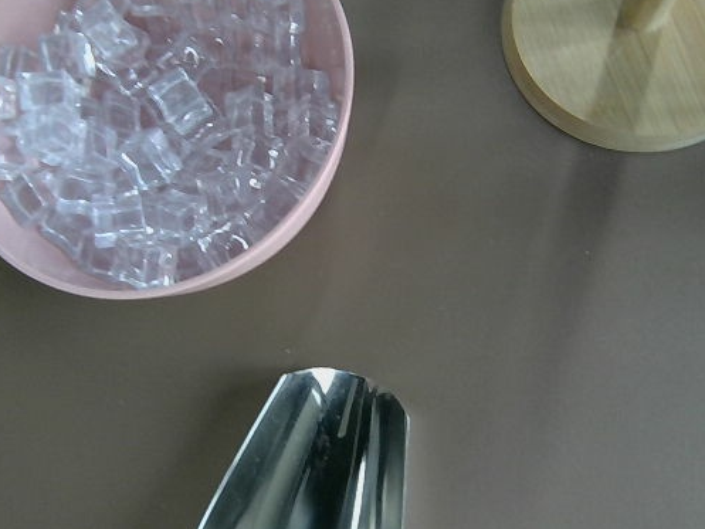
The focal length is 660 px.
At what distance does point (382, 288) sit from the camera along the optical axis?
1.206 feet

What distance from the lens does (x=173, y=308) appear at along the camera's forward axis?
0.380 meters

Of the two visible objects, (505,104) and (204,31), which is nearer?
(204,31)

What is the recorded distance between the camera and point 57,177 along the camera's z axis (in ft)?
1.056

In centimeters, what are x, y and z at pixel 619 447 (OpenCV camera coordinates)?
(13.6, 9.4, 33.6)

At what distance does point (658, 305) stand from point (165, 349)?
27.2 centimetres

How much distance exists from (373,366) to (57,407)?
0.185 m

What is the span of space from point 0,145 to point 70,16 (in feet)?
0.253

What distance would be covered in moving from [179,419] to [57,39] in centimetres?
21.1

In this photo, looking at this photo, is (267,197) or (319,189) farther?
(267,197)

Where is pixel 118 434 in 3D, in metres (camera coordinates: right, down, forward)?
(-0.132, 0.096, 0.368)

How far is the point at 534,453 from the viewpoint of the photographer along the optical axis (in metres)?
0.340

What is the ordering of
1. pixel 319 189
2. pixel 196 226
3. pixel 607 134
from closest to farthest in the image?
pixel 319 189 < pixel 196 226 < pixel 607 134

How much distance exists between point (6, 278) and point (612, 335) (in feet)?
1.156

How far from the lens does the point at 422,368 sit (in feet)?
1.167

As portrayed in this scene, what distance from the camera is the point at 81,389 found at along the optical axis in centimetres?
37.6

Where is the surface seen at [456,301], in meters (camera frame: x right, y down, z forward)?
(0.057, 0.020, 0.361)

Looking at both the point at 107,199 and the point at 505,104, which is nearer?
the point at 107,199

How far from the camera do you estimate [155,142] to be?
0.332 metres

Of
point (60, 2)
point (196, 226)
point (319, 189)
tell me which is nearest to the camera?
point (319, 189)

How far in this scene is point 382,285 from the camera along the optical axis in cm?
36.8

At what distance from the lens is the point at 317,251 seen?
1.237 feet

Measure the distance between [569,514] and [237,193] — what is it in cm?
23.2
